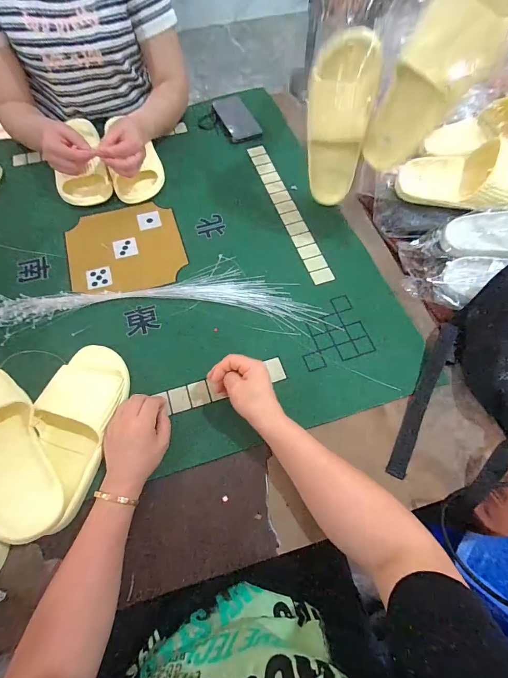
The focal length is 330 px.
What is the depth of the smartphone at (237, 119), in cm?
77.6
